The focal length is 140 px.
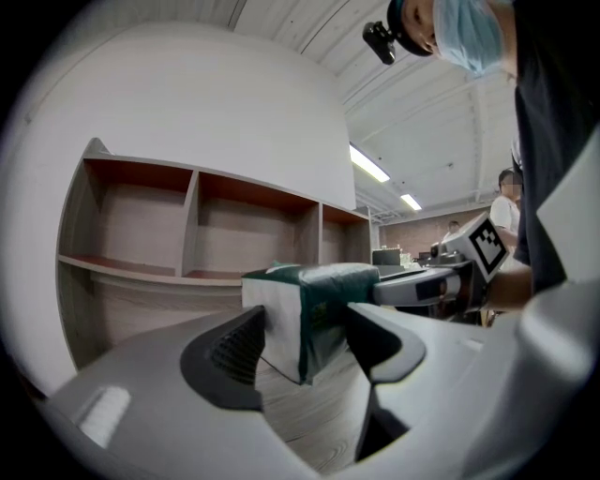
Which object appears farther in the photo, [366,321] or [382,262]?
[382,262]

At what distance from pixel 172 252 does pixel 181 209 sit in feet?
0.383

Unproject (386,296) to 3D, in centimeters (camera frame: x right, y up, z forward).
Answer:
(9.4, -6.3, 13.4)

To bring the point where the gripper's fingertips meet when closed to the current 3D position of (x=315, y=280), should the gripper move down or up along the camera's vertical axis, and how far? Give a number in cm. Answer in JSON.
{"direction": "up", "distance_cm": 2.4}

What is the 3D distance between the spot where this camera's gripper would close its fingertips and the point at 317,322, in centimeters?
1.8

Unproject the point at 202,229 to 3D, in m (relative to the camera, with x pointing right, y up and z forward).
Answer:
(-0.260, 0.026, 0.332)

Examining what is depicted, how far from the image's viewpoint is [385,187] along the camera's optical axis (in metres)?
2.763

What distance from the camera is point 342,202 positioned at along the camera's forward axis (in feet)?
2.113

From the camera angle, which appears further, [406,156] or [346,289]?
[406,156]

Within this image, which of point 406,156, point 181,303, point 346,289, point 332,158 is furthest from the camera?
point 406,156

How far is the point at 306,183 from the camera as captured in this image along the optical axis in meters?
0.533

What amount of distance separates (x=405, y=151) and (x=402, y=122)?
2.080 feet

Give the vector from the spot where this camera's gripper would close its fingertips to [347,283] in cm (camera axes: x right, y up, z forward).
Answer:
(3.1, 1.6, 0.2)

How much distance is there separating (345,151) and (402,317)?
34.85 inches

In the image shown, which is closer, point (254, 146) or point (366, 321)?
point (366, 321)

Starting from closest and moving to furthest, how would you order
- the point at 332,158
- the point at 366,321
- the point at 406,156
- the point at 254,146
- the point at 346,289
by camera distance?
1. the point at 366,321
2. the point at 346,289
3. the point at 254,146
4. the point at 332,158
5. the point at 406,156

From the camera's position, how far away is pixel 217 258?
0.345 metres

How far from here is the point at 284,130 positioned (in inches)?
19.86

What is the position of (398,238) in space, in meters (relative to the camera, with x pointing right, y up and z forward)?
(3.337, 0.010, 4.247)

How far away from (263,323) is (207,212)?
0.358m

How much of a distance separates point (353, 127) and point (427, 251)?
399.6 centimetres

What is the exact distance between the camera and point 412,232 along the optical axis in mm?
3833

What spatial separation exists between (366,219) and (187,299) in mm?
627

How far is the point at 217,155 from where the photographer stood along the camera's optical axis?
14.04 inches

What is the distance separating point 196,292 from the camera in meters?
0.293

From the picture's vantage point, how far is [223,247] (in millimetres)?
358

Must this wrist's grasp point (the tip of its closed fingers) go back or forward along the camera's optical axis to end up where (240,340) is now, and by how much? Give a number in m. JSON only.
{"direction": "back", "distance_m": 0.036}
